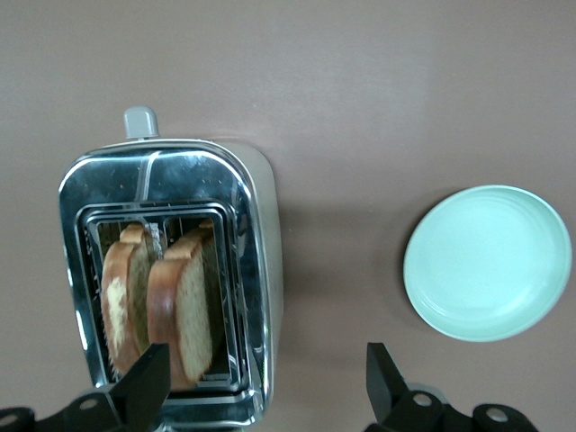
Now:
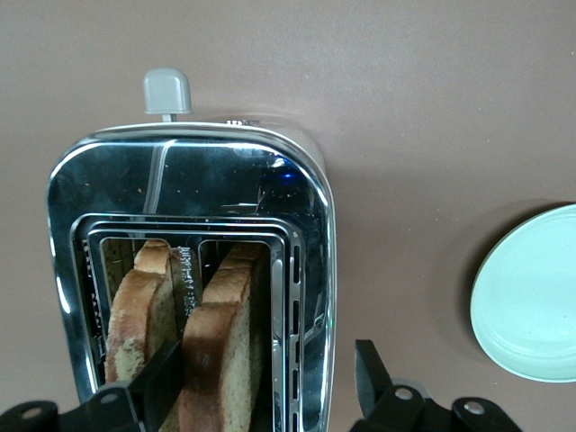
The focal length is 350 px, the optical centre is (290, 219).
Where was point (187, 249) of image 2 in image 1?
[156, 225]
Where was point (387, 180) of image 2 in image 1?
[326, 182]
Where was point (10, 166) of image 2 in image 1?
[22, 194]
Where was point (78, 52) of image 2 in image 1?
[76, 100]
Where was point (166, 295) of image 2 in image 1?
[142, 257]
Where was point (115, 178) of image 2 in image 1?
[105, 179]
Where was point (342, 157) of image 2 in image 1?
[288, 166]
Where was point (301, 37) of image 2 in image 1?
[247, 76]
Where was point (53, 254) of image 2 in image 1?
[63, 238]
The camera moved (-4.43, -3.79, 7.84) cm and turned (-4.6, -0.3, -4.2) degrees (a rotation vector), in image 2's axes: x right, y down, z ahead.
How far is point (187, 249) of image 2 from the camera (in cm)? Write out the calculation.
Match in image 1: (156, 225)
Lens distortion: small
With the camera's turn undone = (156, 225) rotated by (4.6, 0.3, 4.2) degrees = (159, 187)
Parallax in y = 187 - 249 = -62 px
Pixels from centre = 187 - 219 = -32 px
Depth = (focal length · move down - pixels from centre · move ahead) / parallax = (350 · (-3.79) - (-32) · 7.84) / (-62) = (-1326.5 - (-250.88)) / (-62) = -1075.62 / (-62) = 17.3 cm
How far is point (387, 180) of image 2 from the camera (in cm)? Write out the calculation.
Match in image 1: (326, 182)
Lens distortion: small
With the camera's turn undone = (326, 182) rotated by (4.6, 0.3, 4.2) degrees = (332, 156)
Parallax in x = 332 - 387 = -55 px
Pixels from centre = 332 - 290 = 42 px
Depth = (focal length · move right - pixels from centre · move ahead) / parallax = (350 · (-4.43) - 42 · 7.84) / (-55) = (-1550.5 - 329.28) / (-55) = -1879.78 / (-55) = 34.2 cm
